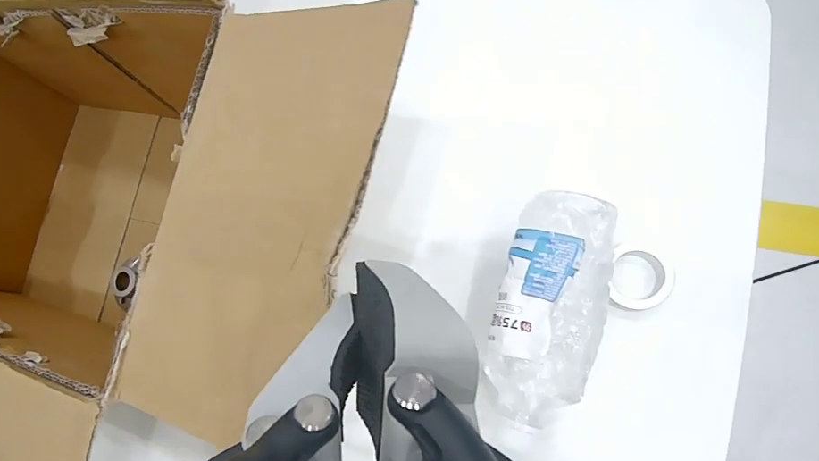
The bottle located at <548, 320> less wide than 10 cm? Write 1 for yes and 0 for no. 1
